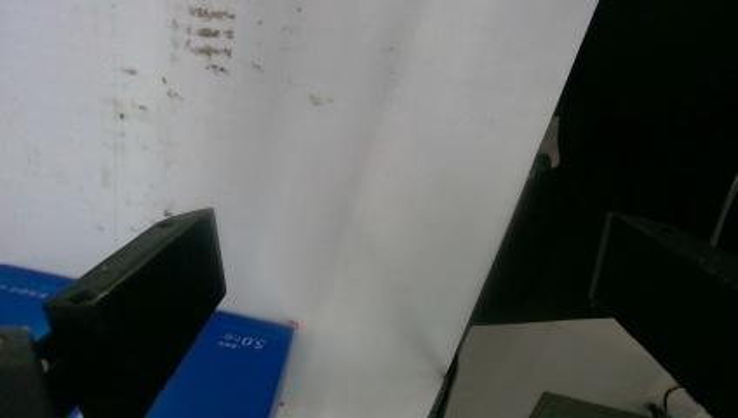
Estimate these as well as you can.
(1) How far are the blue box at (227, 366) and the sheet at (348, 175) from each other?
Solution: 16.3 centimetres
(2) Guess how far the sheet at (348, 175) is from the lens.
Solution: 27.8 centimetres
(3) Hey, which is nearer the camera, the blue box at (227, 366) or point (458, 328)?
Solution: the blue box at (227, 366)
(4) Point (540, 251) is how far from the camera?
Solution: 50.3 centimetres
